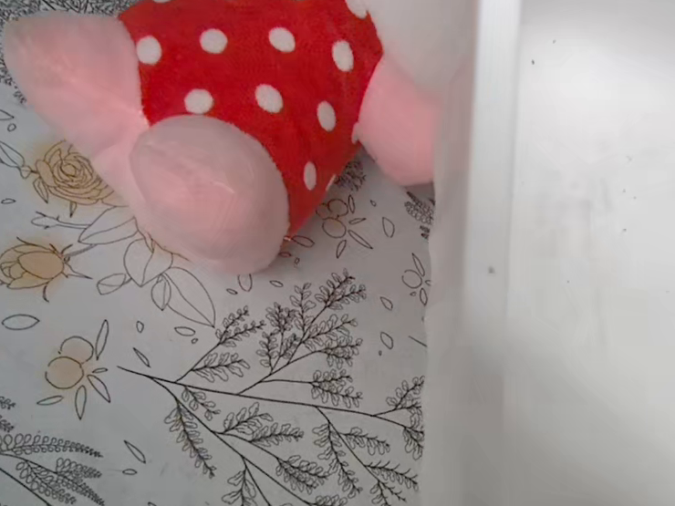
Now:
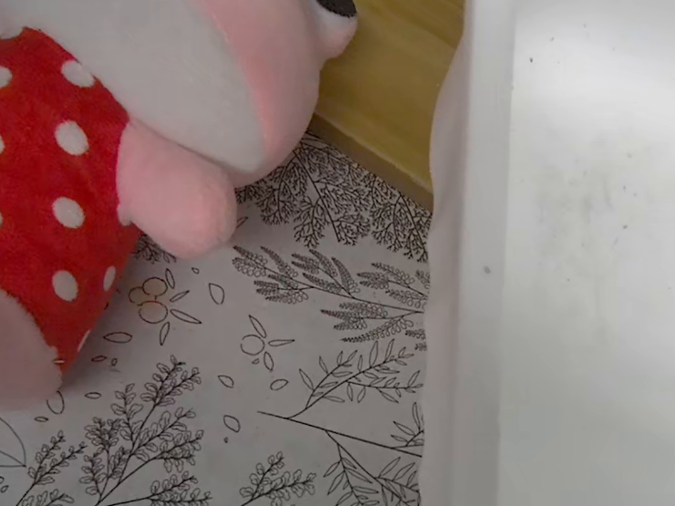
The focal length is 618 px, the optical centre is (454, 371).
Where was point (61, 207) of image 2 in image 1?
[323, 110]
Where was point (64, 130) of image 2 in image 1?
[339, 47]
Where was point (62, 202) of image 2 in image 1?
[324, 106]
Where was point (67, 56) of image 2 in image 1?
out of view
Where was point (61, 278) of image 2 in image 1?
[309, 169]
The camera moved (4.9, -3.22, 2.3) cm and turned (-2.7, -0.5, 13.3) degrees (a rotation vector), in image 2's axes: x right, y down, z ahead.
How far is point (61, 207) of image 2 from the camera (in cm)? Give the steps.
Same point in image 1: (323, 110)
Lens distortion: small, but non-square pixels can throw off triangulation
Depth by eye ~ 16.5 cm
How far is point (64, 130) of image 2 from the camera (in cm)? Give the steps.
Same point in image 1: (339, 47)
Lens distortion: small, but non-square pixels can throw off triangulation
Depth by eye ~ 16.6 cm
